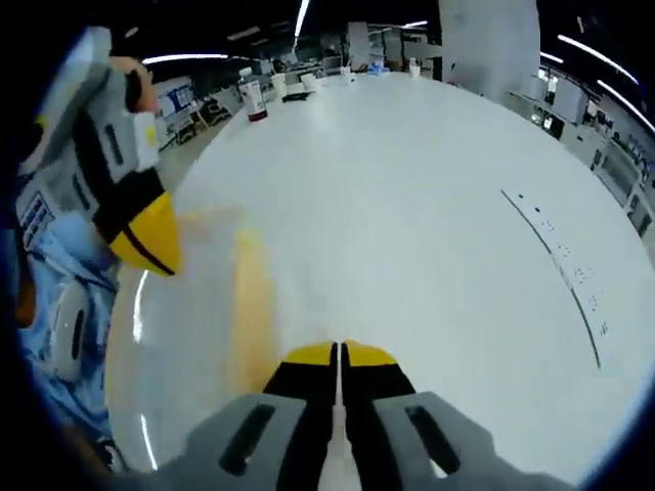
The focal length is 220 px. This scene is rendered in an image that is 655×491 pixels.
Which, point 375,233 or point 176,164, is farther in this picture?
point 176,164

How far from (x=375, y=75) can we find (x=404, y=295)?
1.534 m

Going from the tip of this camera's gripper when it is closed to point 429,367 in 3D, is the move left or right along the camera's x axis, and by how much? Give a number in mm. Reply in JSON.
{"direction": "right", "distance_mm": 56}

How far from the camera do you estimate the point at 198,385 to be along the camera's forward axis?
0.133 metres

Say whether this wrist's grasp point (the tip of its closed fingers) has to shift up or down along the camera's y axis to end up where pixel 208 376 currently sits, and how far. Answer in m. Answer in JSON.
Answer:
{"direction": "down", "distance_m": 0.058}

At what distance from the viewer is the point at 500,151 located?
321 mm

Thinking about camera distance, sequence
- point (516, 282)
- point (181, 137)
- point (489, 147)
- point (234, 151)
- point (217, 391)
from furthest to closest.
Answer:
point (181, 137)
point (234, 151)
point (489, 147)
point (516, 282)
point (217, 391)

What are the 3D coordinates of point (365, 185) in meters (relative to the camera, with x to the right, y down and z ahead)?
(0.035, -0.083, 0.274)

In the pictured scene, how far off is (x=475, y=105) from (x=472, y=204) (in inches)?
27.05

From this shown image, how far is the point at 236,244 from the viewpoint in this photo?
23.5 centimetres

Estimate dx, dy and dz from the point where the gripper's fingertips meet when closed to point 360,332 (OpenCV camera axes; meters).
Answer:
(0.006, 0.011, 0.031)

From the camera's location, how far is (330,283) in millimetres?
190

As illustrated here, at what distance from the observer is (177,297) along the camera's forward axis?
195 mm

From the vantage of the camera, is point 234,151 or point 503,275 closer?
point 503,275

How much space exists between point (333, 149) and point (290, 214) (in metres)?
0.174

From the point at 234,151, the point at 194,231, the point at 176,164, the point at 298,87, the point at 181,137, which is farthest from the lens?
the point at 181,137

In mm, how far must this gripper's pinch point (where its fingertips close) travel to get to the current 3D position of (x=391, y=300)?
57

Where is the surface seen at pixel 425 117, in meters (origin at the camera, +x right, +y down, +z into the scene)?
(0.222, -0.339, 0.448)

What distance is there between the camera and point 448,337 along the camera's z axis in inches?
5.73

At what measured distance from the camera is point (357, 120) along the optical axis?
0.454 meters

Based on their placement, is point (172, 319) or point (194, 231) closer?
point (172, 319)

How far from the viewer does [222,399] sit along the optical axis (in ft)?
0.414

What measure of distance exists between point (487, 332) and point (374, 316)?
10.2cm

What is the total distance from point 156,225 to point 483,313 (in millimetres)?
239

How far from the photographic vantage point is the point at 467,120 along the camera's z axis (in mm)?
440

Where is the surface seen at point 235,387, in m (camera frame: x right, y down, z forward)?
(-0.084, 0.113, 0.134)

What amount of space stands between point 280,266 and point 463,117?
623 millimetres
